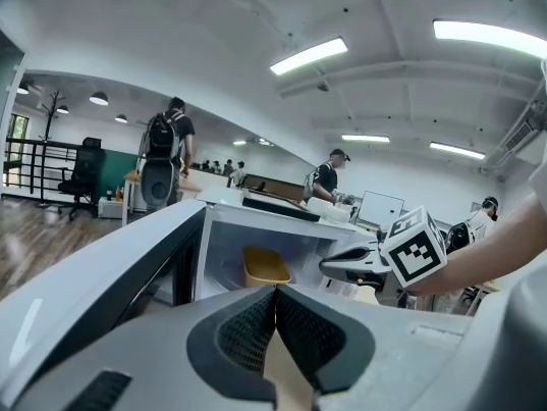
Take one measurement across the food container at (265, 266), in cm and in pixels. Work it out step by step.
Real size ≈ 12.7 cm
Edge pixels: (243, 266), (286, 266)
Size in the image = 286 - 243 = 43 px
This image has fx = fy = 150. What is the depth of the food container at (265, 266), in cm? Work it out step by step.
Depth = focal length × real size / size in the image = 150 × 12.7 / 43 = 44.3 cm
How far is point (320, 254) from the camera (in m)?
0.400
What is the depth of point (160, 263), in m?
0.095
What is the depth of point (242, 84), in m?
2.742
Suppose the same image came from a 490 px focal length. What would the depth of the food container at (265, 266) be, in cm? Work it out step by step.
Depth = focal length × real size / size in the image = 490 × 12.7 / 43 = 144.7 cm
